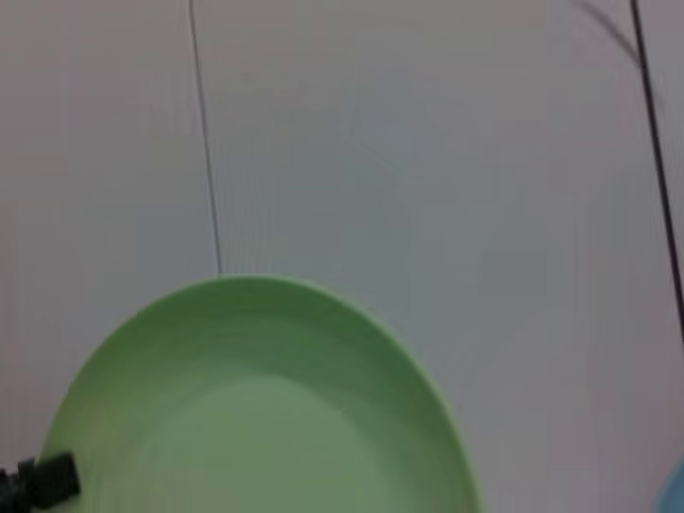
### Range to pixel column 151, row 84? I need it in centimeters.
Approx. 59 cm.

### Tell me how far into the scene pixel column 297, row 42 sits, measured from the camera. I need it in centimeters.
Approx. 51 cm.

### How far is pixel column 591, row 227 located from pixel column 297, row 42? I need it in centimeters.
Approx. 27 cm.

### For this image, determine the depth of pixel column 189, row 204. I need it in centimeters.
Approx. 57 cm.

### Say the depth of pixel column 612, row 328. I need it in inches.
Approx. 16 in.

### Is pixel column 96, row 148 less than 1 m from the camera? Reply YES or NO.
YES.

